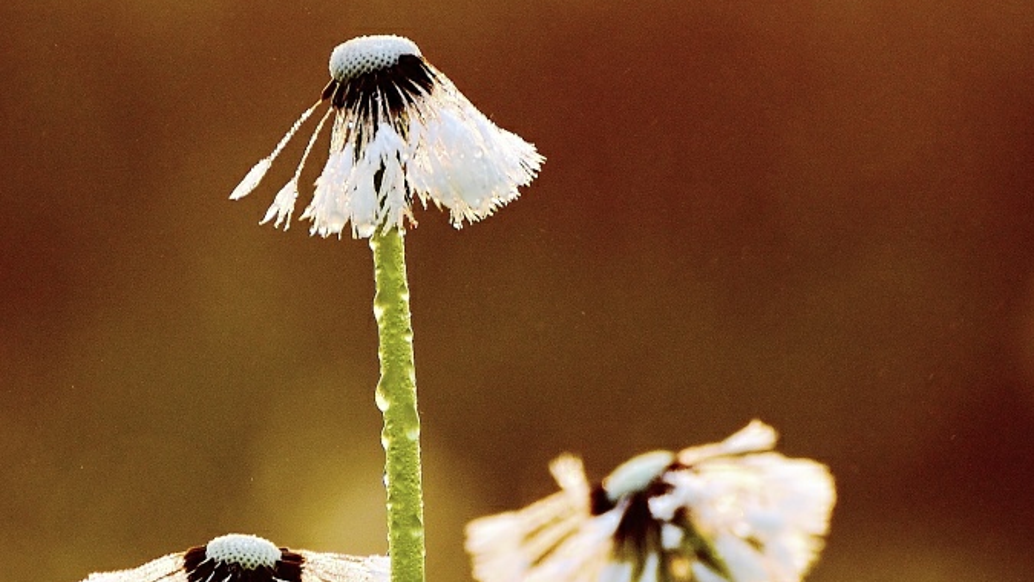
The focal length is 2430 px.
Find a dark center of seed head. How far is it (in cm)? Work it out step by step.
Pixel: (382, 89)
Opposite edges: (325, 101), (434, 75)
Span in pixels = √((434 − 325)² + (101 − 75)²) = 112 px
Actual span ≈ 1.2 cm
Distance from the camera = focal length × actual span / span in pixels = 2430 × 1.2 / 112 = 26.0 cm
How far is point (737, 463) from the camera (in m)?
0.222
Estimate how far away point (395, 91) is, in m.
0.251
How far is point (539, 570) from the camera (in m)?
0.215
